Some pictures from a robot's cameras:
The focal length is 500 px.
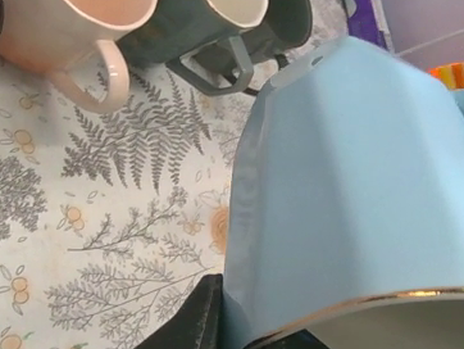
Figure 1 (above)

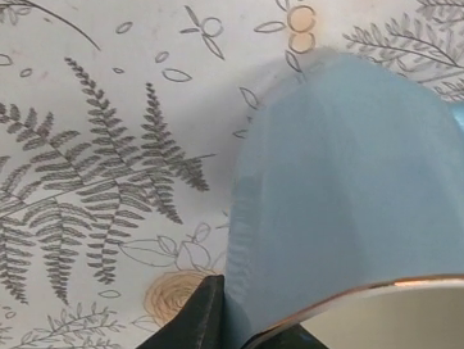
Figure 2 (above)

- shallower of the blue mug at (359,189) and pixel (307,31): blue mug at (359,189)
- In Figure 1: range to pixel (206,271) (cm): 42.9
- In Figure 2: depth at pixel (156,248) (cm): 21.9
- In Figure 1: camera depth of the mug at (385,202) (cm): 10.1
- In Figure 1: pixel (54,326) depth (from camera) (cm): 32.0
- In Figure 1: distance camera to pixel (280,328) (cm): 9.2
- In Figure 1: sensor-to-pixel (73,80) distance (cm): 37.4
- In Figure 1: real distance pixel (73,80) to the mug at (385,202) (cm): 31.7
